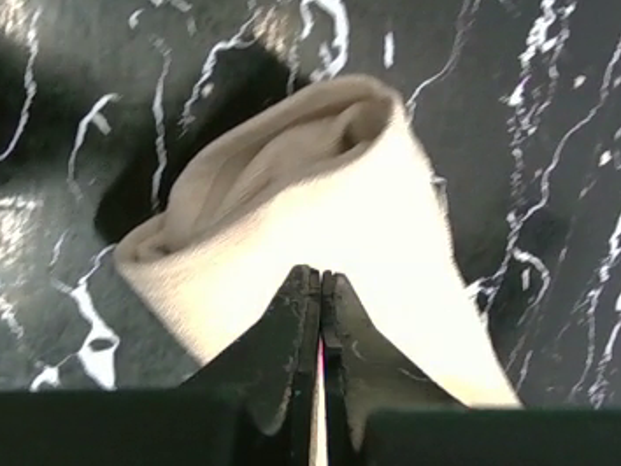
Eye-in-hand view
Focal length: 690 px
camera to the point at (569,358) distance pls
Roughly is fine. roughly 35 centimetres
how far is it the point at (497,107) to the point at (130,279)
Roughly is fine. roughly 15 centimetres
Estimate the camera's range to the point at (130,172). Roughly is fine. roughly 18 centimetres
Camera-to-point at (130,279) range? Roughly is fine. roughly 17 centimetres
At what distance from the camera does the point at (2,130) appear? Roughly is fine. roughly 16 centimetres
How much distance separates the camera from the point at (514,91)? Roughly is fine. roughly 25 centimetres
